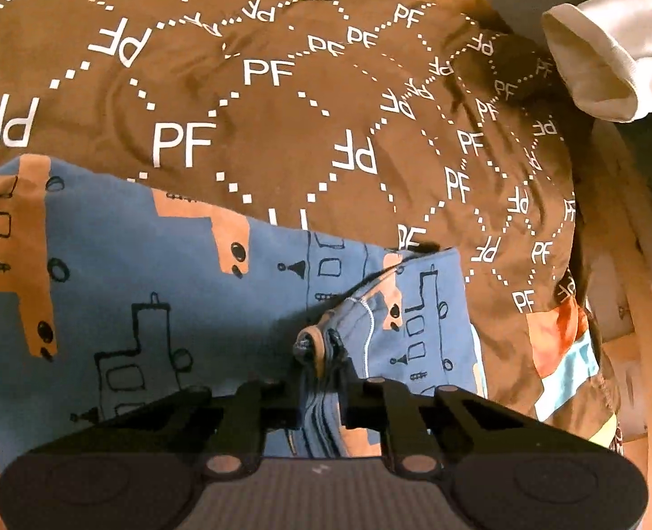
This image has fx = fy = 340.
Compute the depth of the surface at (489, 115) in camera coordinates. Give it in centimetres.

Roughly 30.5 cm.

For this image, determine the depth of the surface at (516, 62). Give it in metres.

Roughly 0.313 m.

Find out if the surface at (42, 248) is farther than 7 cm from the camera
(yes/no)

Yes.

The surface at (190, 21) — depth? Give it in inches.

Roughly 6.4 in.

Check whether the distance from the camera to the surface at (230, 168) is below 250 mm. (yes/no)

Yes.

